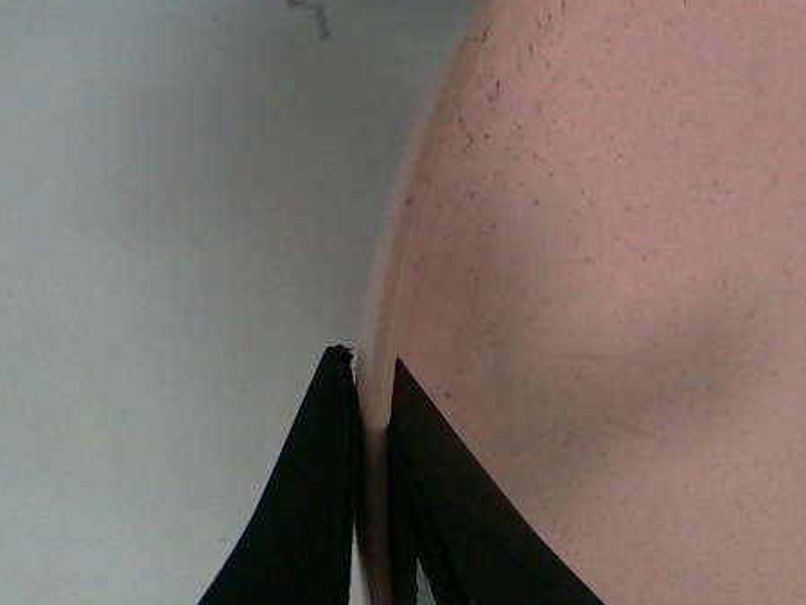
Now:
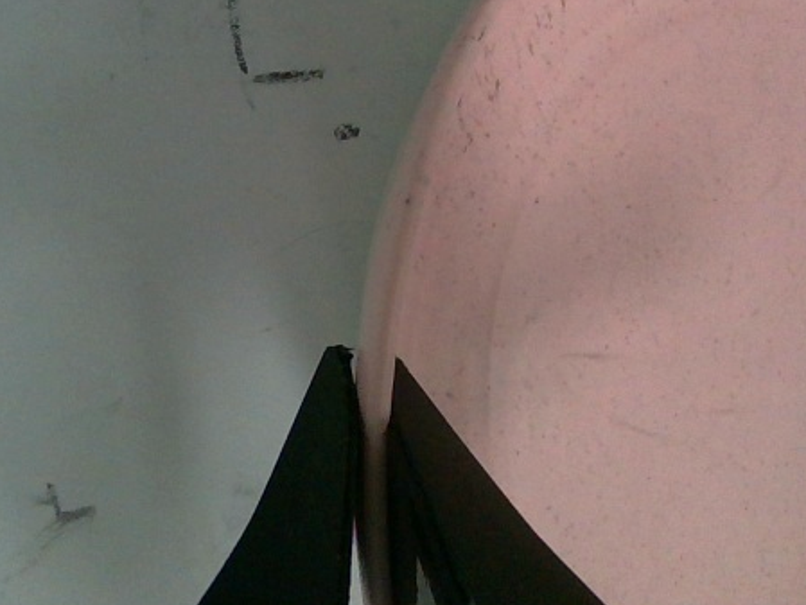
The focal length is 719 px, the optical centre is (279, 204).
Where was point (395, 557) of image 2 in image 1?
on the gripper
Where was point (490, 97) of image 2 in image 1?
moved
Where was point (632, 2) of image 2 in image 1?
moved
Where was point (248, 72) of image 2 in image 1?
hidden
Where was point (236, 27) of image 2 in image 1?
hidden
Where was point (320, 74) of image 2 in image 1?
hidden
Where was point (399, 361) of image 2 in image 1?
on the gripper
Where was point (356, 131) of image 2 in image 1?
hidden
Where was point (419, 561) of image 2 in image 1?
on the gripper
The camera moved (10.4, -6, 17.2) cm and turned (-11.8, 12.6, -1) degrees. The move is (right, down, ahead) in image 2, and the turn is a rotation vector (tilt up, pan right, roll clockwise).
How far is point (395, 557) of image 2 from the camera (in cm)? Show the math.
In image 1: it moves with the camera, so can't triangulate
Depth ≈ 8.1 cm
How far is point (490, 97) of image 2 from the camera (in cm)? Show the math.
In image 1: it moved, so can't triangulate
Depth ≈ 11.9 cm
